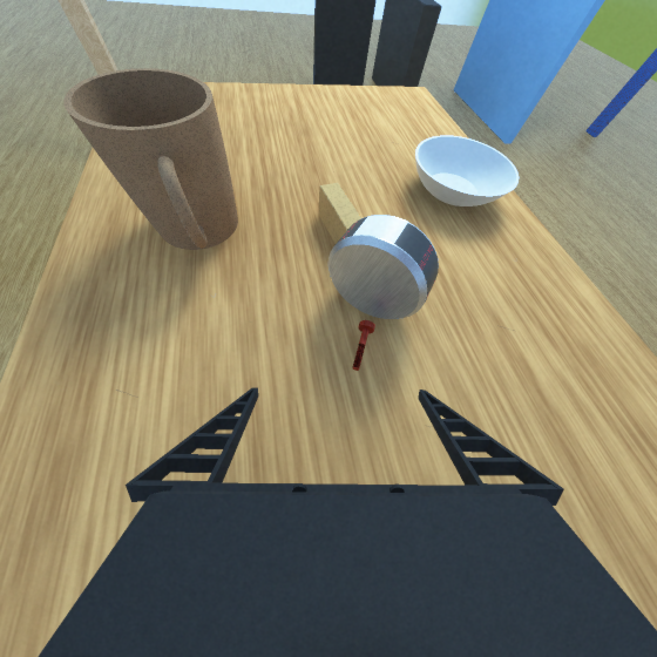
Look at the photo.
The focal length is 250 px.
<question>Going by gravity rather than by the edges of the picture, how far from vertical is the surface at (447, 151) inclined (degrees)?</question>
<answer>36°.</answer>
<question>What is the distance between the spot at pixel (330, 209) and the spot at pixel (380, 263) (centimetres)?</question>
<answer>12.0 centimetres.</answer>
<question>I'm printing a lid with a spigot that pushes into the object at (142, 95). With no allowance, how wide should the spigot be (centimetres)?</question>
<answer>8.7 centimetres.</answer>
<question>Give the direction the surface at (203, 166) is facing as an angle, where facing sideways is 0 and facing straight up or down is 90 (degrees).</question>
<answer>2°.</answer>
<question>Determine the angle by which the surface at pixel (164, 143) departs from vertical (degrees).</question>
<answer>1°.</answer>
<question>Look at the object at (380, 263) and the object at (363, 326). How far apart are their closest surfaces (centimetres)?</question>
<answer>1.0 centimetres.</answer>
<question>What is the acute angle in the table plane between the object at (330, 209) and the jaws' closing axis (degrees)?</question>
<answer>67°.</answer>
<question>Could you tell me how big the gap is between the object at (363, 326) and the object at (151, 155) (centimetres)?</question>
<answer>15.1 centimetres.</answer>
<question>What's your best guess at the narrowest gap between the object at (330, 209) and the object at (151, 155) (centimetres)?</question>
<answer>8.9 centimetres.</answer>
